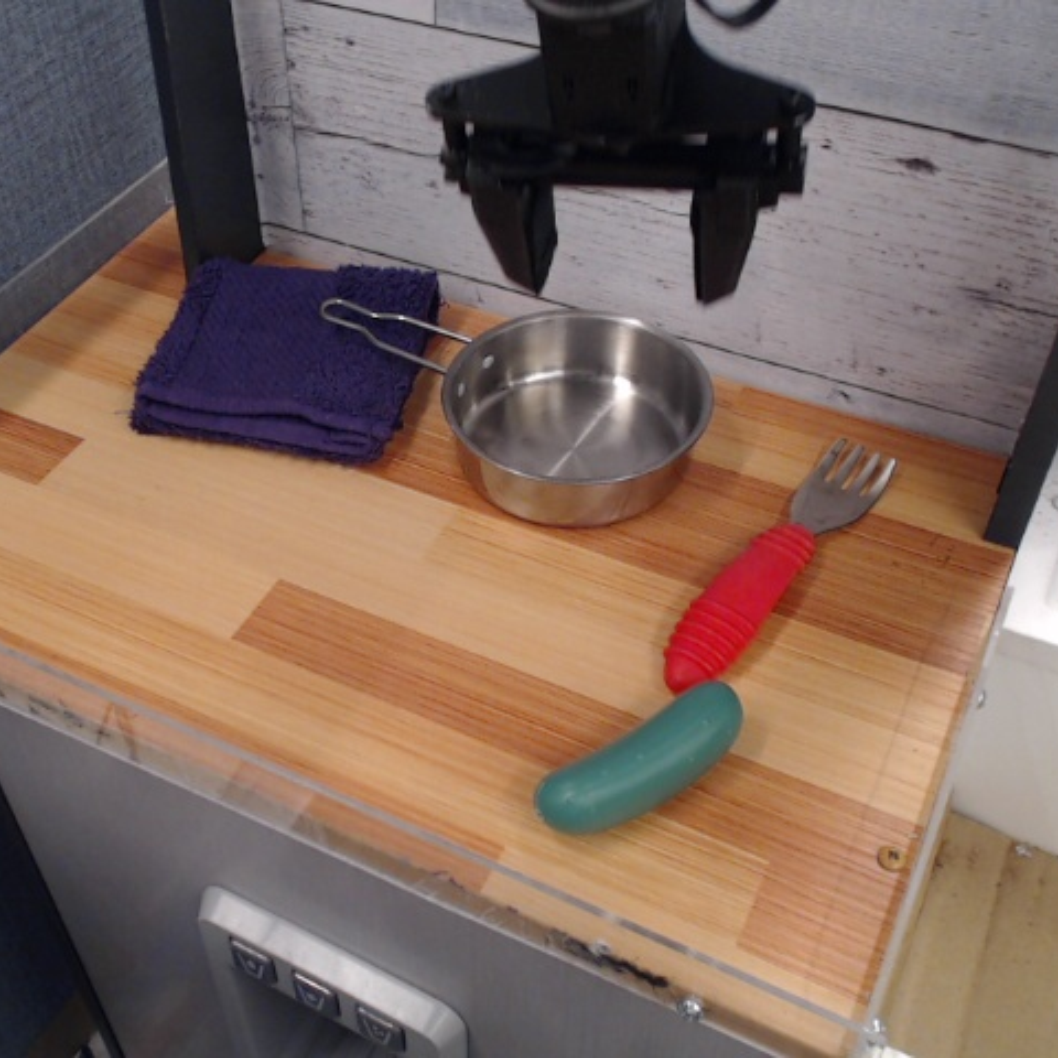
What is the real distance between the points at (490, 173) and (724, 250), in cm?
6.9
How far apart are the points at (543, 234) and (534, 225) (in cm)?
1.3
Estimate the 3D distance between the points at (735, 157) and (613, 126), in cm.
3.4
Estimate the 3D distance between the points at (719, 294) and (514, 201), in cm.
6.7
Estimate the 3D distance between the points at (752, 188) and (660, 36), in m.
0.047
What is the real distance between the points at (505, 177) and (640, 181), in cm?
3.7
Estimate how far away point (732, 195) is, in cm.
35.4
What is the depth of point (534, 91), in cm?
36.2
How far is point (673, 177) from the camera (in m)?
0.367
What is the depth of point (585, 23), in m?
0.310
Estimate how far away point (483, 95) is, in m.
0.365
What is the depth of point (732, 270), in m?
0.381
